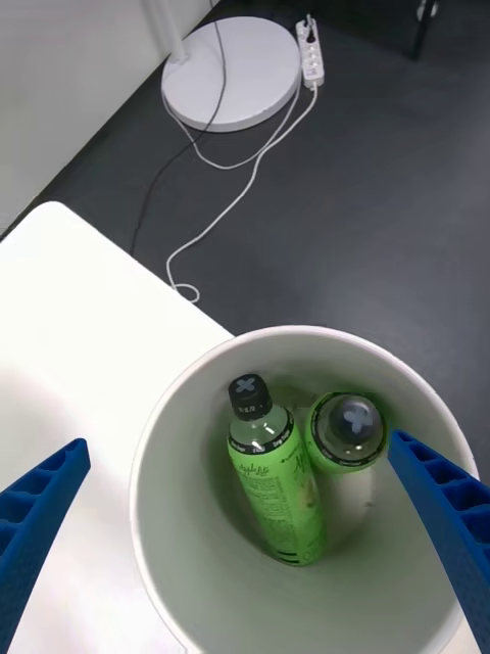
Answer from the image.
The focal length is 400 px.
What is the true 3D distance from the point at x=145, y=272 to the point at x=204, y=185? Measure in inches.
They're about 40.6 inches apart.
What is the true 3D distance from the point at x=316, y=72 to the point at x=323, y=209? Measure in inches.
They're about 24.1 inches apart.
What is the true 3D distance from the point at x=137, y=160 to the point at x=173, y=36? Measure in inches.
They're about 20.4 inches apart.
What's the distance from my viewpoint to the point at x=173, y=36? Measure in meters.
The point at x=173, y=36 sits about 1.580 meters away.
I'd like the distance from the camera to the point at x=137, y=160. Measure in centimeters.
158.9 centimeters or so.
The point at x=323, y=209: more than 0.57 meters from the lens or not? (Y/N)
Y
